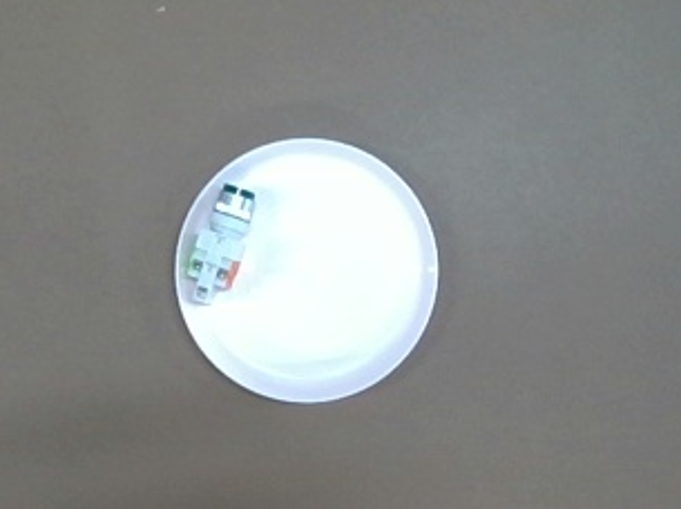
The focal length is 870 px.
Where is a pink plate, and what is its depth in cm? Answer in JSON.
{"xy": [318, 282], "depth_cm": 62.0}
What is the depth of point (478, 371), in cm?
62.8
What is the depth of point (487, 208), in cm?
61.4
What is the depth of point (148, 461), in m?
0.643
